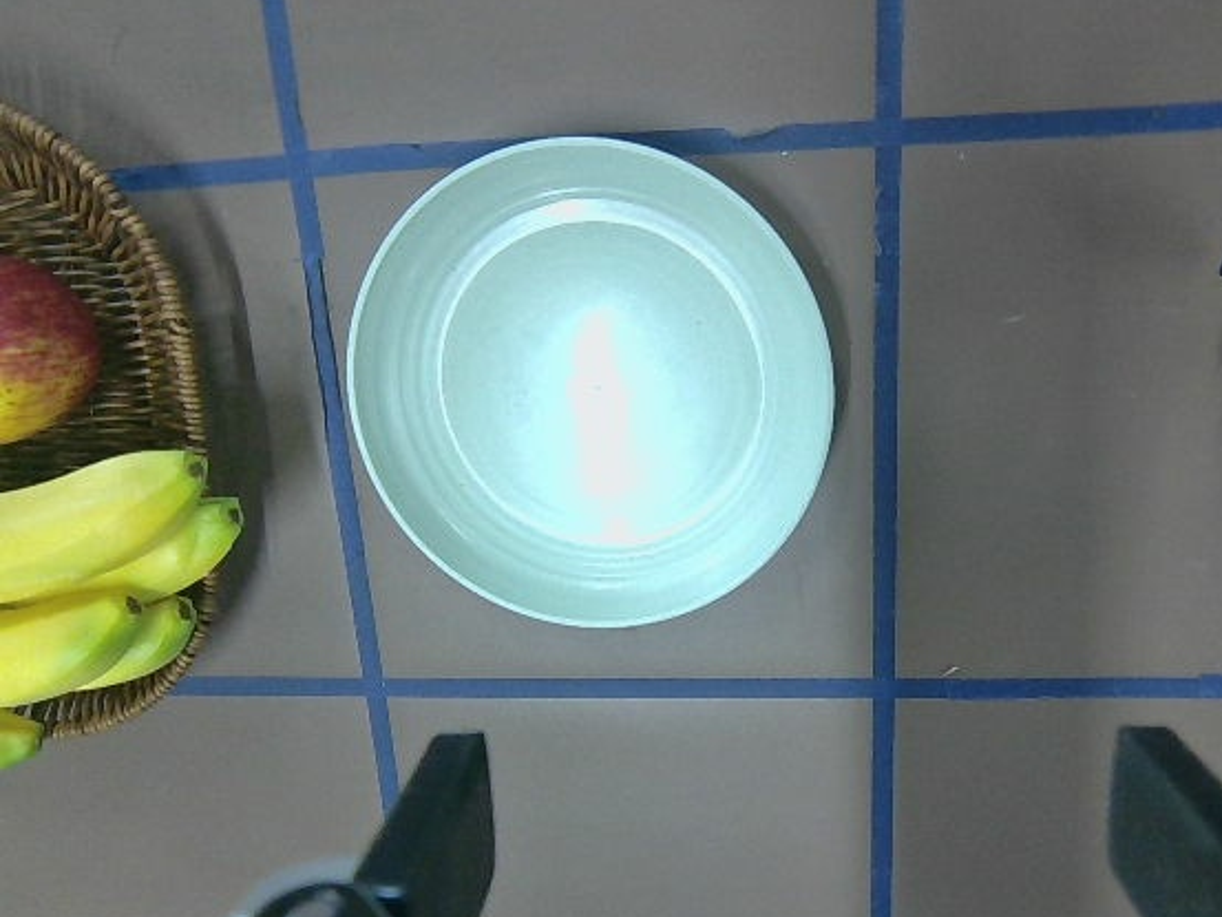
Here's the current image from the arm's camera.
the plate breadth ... 19.5cm.
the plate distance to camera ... 43.0cm.
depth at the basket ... 42.6cm.
